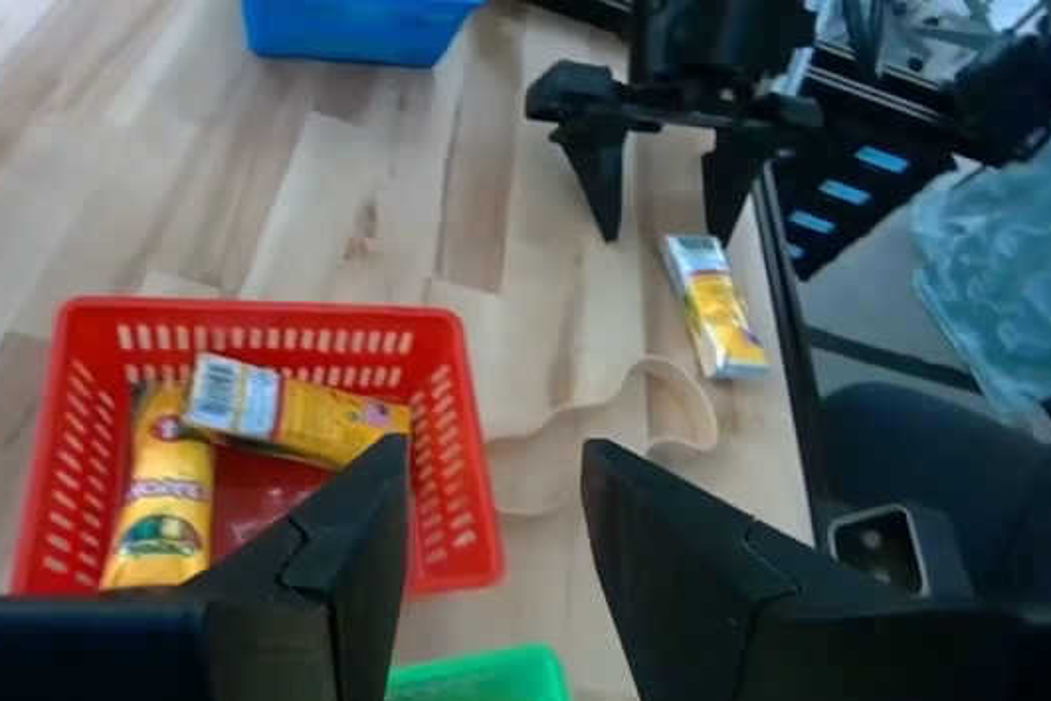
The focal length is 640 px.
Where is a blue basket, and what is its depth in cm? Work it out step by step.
Position in the image: (349, 30)
Edges: (248, 33), (456, 33)
Size in the image = 456 - 248 = 208 px
Actual size ≈ 13.1 cm
Distance from the camera = focal length * actual size / size in the image = 640 * 13.1 / 208 = 40.3 cm
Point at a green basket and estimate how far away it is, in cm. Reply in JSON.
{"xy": [507, 680], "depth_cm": 21.5}
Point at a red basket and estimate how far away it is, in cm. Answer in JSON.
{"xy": [384, 353], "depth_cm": 28.2}
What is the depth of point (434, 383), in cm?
27.8
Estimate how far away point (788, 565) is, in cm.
6.3
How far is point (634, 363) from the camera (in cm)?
34.2
